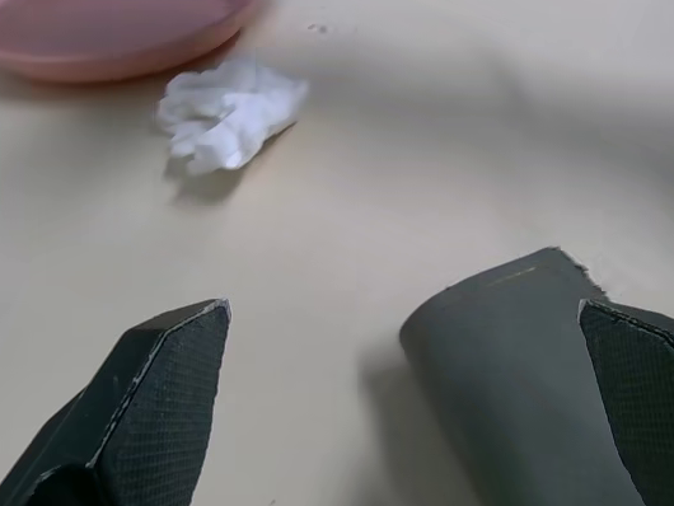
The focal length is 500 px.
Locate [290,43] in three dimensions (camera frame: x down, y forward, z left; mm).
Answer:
(-132, 323, 29)

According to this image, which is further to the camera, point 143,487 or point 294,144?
point 294,144

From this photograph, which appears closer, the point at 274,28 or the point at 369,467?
the point at 369,467

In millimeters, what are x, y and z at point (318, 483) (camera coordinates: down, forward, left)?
(68, 146, 5)

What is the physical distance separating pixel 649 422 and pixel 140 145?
25.5cm

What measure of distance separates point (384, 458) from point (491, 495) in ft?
0.13

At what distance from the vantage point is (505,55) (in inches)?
11.93

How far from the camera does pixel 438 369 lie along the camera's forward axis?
13.7 centimetres

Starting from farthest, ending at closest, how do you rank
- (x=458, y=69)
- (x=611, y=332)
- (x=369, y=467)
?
(x=458, y=69) → (x=369, y=467) → (x=611, y=332)

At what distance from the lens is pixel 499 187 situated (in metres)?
0.23

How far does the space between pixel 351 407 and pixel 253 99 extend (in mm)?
160

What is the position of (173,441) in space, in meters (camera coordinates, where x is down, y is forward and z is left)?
(0.028, 0.073, 0.024)

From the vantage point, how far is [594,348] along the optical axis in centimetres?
9.3

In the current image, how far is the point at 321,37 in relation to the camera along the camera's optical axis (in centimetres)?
32.9

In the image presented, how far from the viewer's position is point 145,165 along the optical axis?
25.3 centimetres

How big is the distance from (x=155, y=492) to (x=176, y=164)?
20.7 cm

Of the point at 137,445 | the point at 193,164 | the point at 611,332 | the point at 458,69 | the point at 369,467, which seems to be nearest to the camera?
the point at 137,445

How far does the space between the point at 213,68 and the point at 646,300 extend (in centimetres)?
25.8

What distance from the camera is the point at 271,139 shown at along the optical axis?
0.854ft

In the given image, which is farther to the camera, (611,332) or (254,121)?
(254,121)

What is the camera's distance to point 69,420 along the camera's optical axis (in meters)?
0.06

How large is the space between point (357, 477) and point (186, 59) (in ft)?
0.83

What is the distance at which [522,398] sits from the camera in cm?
12.2
